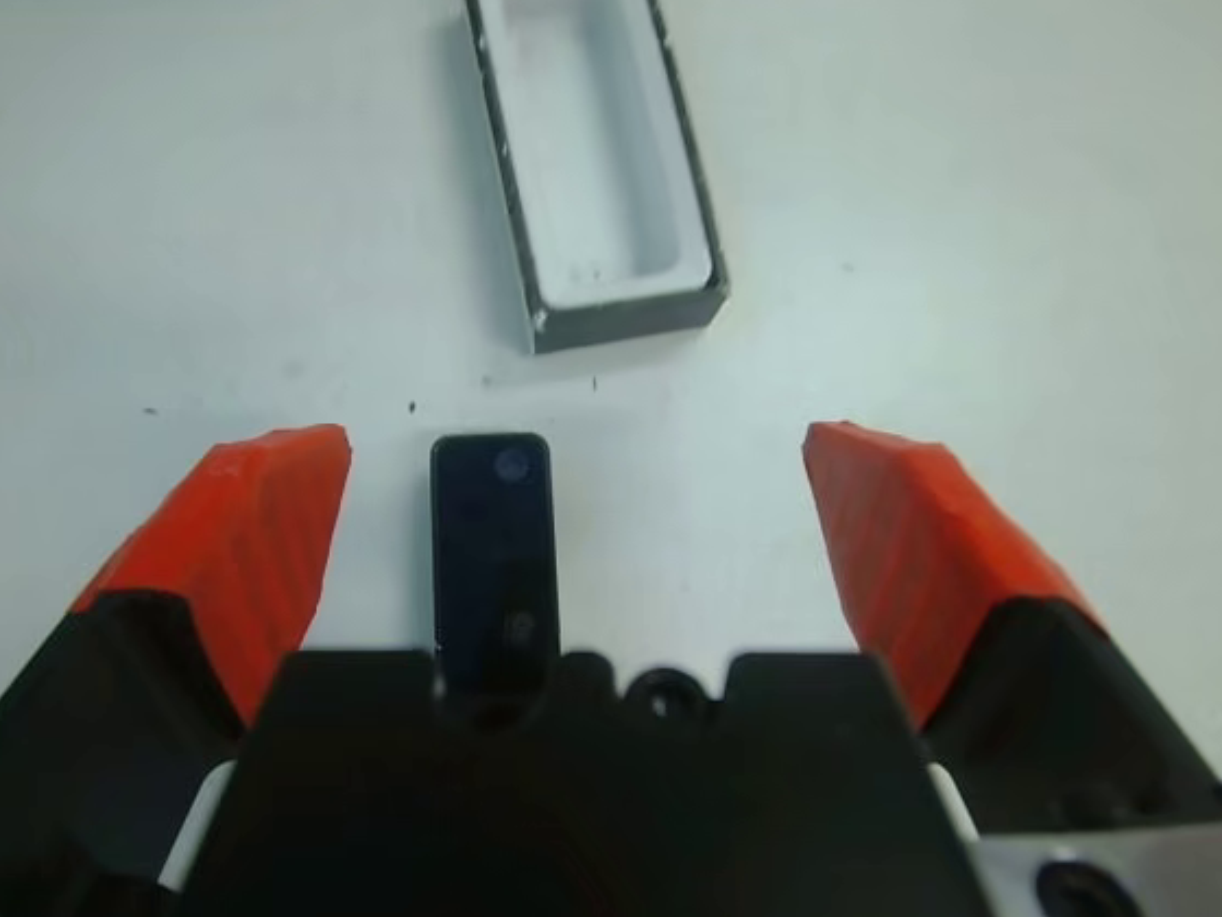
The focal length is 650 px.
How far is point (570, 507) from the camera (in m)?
0.161
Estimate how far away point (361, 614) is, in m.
0.153
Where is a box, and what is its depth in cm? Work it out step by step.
Pixel: (592, 143)
Edges: (495, 152), (686, 115)
Size in the image = sqrt((686 - 495)**2 + (152 - 115)**2) = 195 px
Actual size ~ 4.8 cm
Distance from the camera = focal length * actual size / size in the image = 650 * 4.8 / 195 = 16.0 cm
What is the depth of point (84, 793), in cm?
6.2
